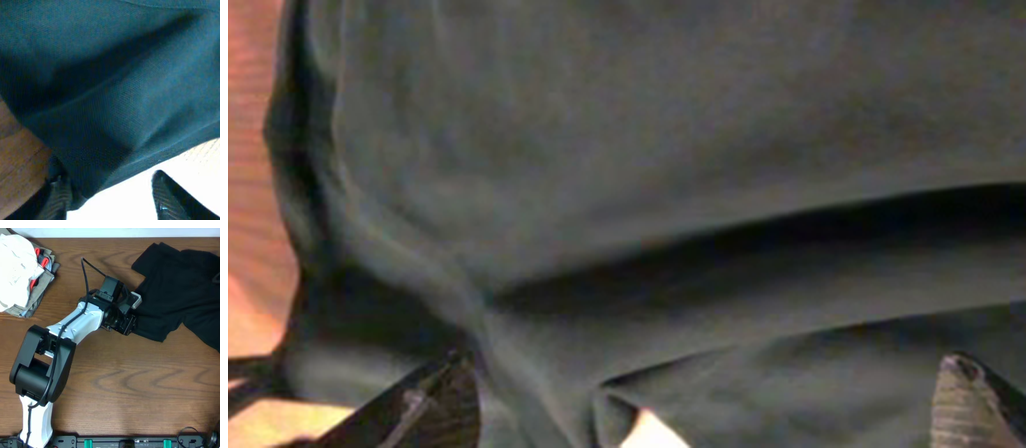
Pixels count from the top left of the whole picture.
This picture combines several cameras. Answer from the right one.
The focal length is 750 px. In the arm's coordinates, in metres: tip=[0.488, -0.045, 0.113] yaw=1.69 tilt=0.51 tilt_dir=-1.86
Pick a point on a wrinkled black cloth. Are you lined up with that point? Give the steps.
Wrinkled black cloth: at (853, 70)
Going straight down, the gripper lands at: (916, 173)
Offset right in the image ≈ -0.018 m
Offset up in the image ≈ 0.026 m
Image right, in the arm's axes = (cos(yaw), sin(yaw)) = (cos(1.69), sin(1.69)) = (-0.119, 0.993)
Image up, in the arm's axes = (-sin(yaw), cos(yaw)) = (-0.993, -0.119)
Move = offset right × image right + offset up × image up = -0.018 × (-0.119, 0.993) + 0.026 × (-0.993, -0.119) = (-0.024, -0.021) m
Target = tip + move = (0.488, -0.045) + (-0.024, -0.021) = (0.464, -0.066) m
Distance to move = √((-0.024)² + (-0.021)²) = 0.032 m
Lined up (within 0.02 m)? 0.032 ≥ 0.02, so no
